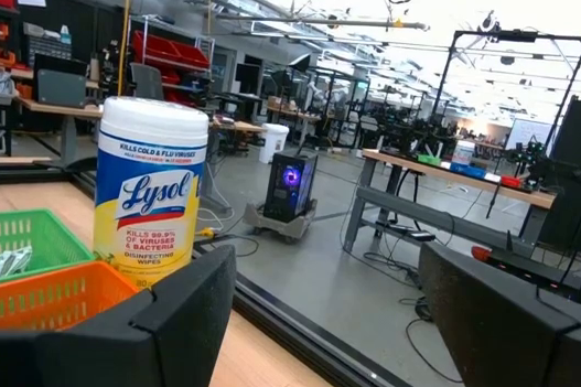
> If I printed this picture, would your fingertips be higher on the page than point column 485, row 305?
yes
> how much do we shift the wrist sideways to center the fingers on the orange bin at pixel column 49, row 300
9.0in left
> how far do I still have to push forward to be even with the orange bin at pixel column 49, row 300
roughly 6.6in
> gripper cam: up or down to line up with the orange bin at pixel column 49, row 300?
down
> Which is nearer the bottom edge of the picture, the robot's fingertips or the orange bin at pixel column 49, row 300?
the orange bin at pixel column 49, row 300
